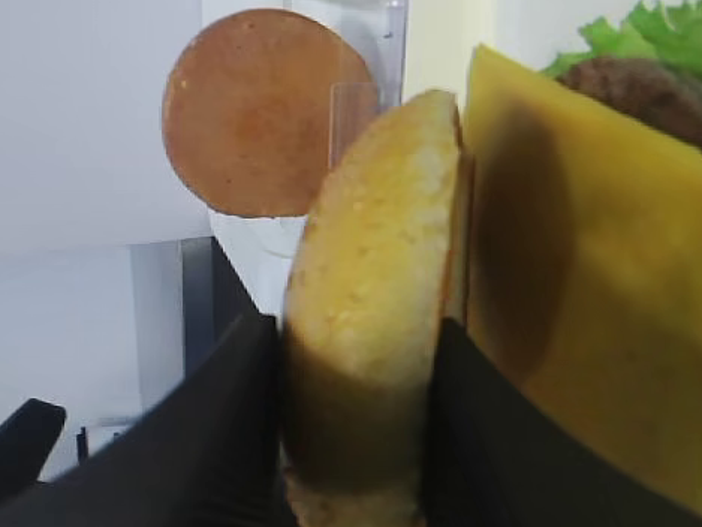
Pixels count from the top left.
Q1. How far does pixel (151, 524) lie from the point of view of this shot?
A1. 0.062 metres

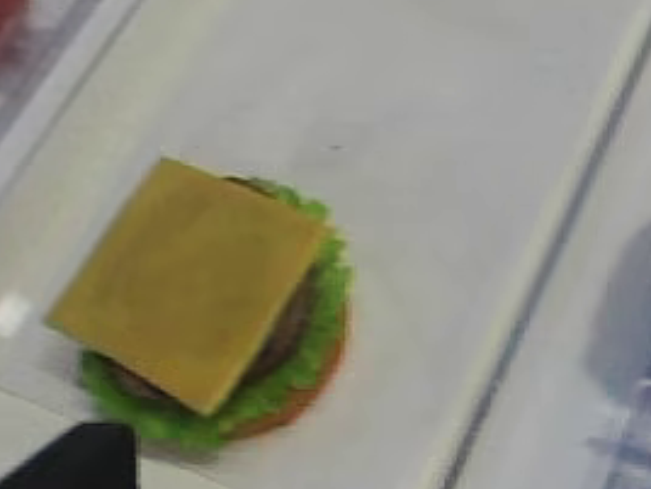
Q2. How far does pixel (44, 405) lie from the point of view of this shot?
A2. 0.510 metres

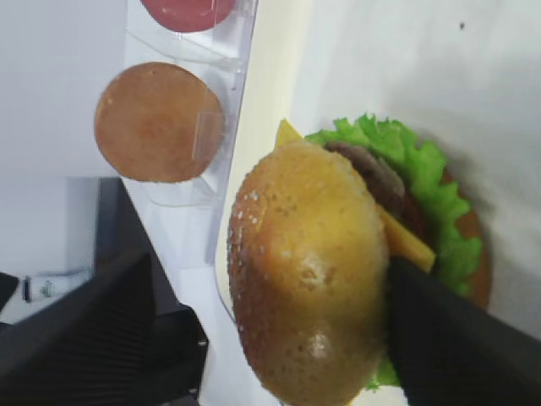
Q3. How far does pixel (360, 49) lie from the point of view of this shot?
A3. 0.201 metres

